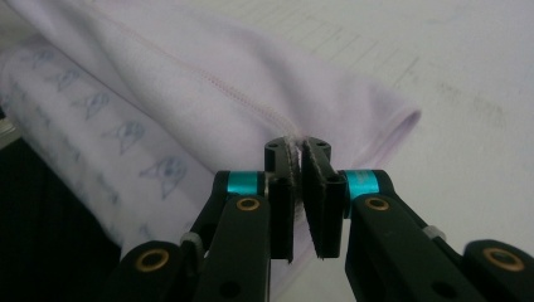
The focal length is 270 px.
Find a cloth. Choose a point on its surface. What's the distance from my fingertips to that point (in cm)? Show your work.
Where the fingertips would meet: at (288, 166), depth ≈ 11.2 cm
Cloth: at (183, 88), depth ≈ 16.7 cm
Ahead = object depth − fingertip depth = 16.7 − 11.2 = 5.5 cm
Right of the fingertips ≈ -6.0 cm
Down from the fingertips ≈ -4.4 cm
Distance = √(ahead² + right² + down²) = √(5.5² + (-6.0)² + (-4.4)²) = 9.3 cm
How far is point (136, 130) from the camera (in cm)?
19.0
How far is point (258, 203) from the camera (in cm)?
7.1
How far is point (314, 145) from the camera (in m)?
0.097
